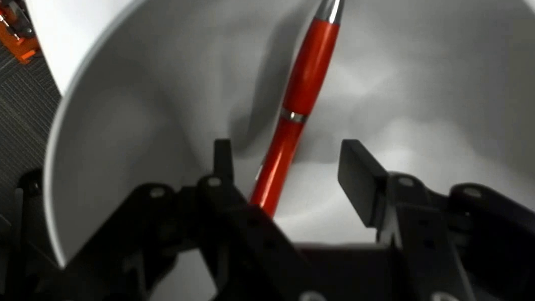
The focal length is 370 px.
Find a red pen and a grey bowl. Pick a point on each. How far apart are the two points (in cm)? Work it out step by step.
Red pen: at (308, 69), depth ≈ 14.4 cm
Grey bowl: at (129, 104), depth ≈ 12.8 cm
Gap across the image ≈ 6.7 cm
Depth gap = 14.4 − 12.8 = 1.6 cm
Distance = √(gap across the image² + depth gap²) = √(6.7² + 1.6²) = 6.9 cm
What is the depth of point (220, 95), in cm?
16.6
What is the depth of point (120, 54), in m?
0.10
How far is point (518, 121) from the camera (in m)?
0.13
